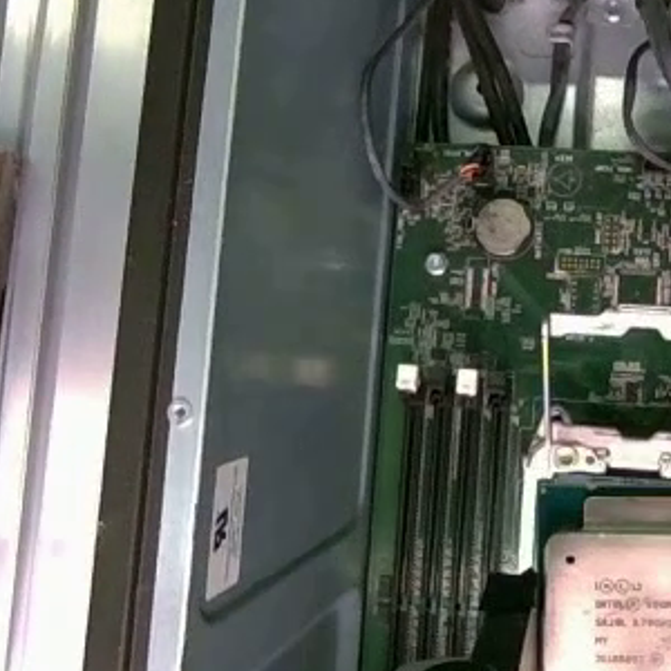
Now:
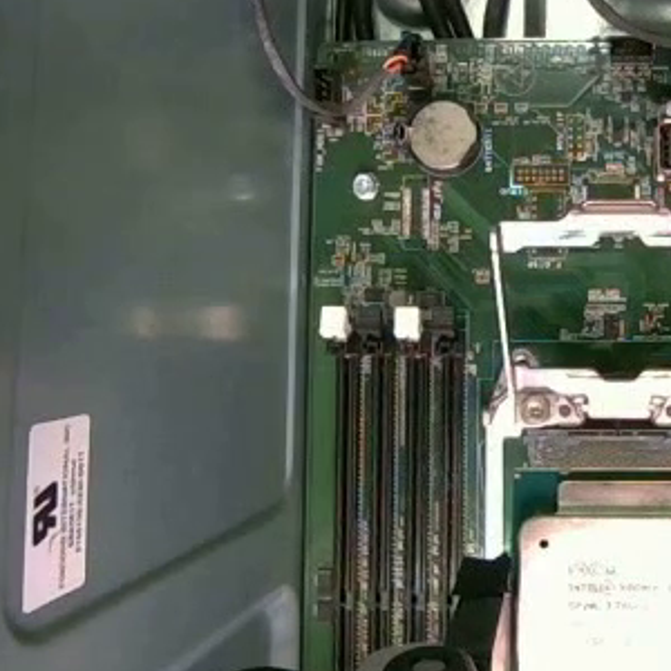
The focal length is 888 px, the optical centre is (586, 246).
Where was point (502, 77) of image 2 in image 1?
[553, 180]
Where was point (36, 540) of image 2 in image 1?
[215, 549]
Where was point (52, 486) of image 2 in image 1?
[225, 510]
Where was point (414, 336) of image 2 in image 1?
[472, 393]
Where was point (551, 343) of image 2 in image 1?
[581, 403]
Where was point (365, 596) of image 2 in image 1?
[417, 601]
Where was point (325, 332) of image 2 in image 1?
[400, 385]
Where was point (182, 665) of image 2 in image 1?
[286, 647]
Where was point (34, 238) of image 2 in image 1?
[229, 333]
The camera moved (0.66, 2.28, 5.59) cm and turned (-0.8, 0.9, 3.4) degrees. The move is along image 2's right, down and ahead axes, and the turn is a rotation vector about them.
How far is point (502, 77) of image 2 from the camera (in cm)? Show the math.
Match in image 1: (553, 180)
Lens distortion: small
With the camera's turn undone = (553, 180) rotated by (0.8, -0.9, -3.4) degrees = (535, 170)
Parallax in y = 170 - 77 = 93 px
Pixels from centre = 170 - 246 = -76 px
Depth = (focal length * move down - pixels from centre * move ahead) / parallax = (888 * 2.28 - (-76) * 5.59) / 93 = (2024.64 - (-424.84)) / 93 = 2449.48 / 93 = 26.3 cm
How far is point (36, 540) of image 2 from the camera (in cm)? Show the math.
Match in image 1: (215, 549)
Lens distortion: too large to triangulate
Estimated depth ~ 14.3 cm
